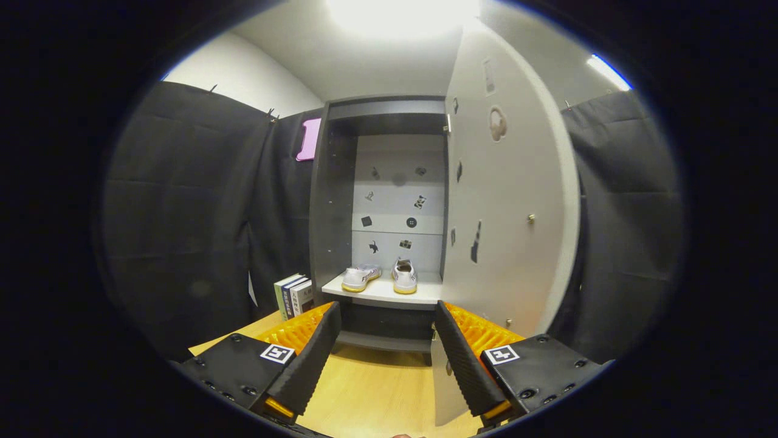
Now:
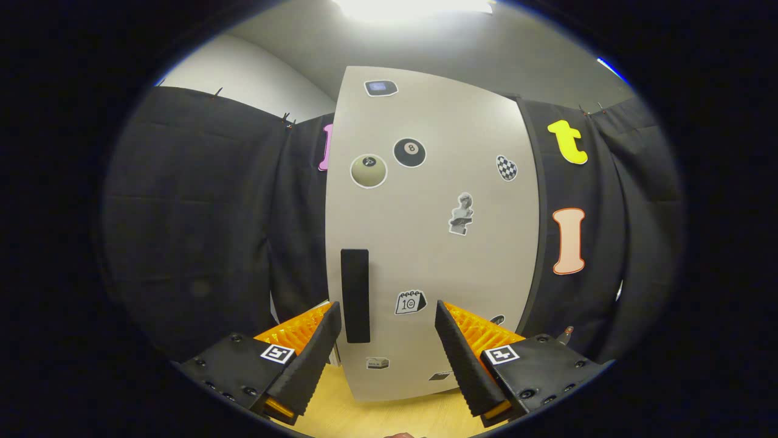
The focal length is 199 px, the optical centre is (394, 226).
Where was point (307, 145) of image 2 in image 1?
[287, 138]
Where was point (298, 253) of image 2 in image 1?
[275, 235]
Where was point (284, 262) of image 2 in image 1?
[262, 243]
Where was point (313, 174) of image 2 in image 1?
[291, 164]
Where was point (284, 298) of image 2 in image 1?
[262, 275]
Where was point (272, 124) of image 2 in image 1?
[258, 118]
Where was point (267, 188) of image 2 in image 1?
[251, 176]
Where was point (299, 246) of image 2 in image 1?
[276, 227]
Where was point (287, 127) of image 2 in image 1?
[271, 121]
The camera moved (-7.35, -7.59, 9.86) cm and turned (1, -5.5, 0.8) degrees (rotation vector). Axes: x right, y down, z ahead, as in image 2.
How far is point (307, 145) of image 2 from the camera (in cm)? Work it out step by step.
In image 1: (287, 138)
Lens distortion: too large to triangulate
Depth by eye ≈ 93.2 cm
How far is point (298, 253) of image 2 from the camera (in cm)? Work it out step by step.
In image 1: (275, 235)
Lens distortion: too large to triangulate
Depth by eye ≈ 87.1 cm
